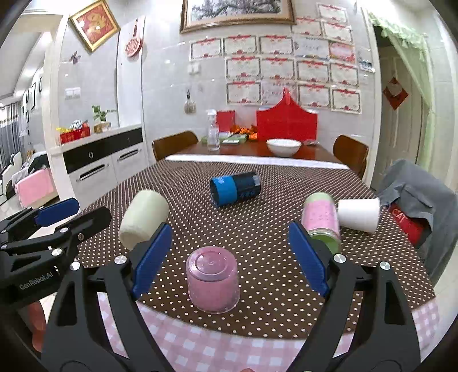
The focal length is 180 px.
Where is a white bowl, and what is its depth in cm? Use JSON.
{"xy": [283, 146], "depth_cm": 76.7}
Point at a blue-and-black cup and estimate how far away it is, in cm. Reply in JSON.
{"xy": [235, 188], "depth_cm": 39.2}
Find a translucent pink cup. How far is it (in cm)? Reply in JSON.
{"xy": [212, 282], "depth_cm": 15.2}
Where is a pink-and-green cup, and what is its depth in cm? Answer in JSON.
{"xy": [322, 222], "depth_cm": 23.0}
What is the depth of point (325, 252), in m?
0.079
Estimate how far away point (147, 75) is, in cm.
134.3
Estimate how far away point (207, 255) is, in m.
0.183
